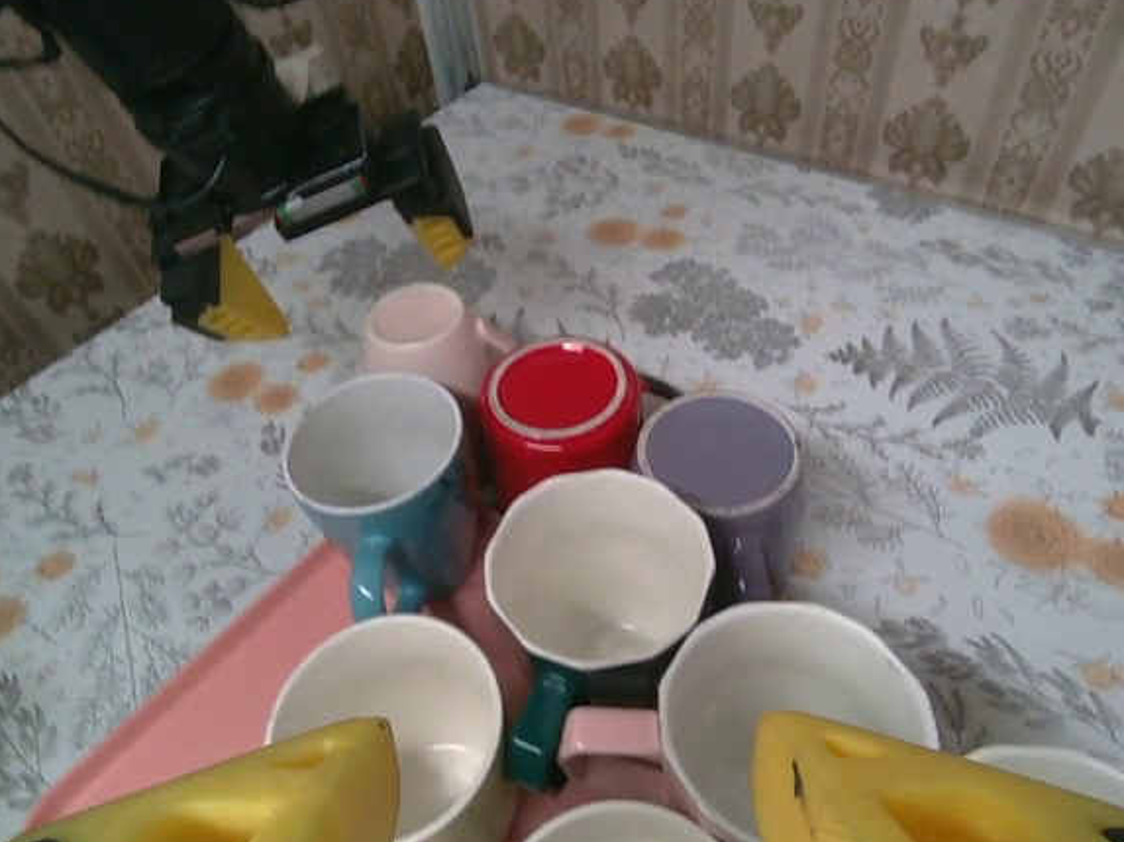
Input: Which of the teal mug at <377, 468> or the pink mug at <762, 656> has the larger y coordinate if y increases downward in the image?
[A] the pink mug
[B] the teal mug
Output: [A] the pink mug
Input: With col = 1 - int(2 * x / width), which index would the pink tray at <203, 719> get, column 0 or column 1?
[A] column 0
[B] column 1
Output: [B] column 1
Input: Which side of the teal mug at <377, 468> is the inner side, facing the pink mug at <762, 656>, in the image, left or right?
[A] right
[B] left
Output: [A] right
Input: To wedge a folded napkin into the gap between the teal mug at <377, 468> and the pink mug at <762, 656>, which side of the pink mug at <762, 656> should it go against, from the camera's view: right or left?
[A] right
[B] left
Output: [B] left
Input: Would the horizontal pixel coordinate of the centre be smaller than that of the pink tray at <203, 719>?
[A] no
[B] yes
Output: [A] no
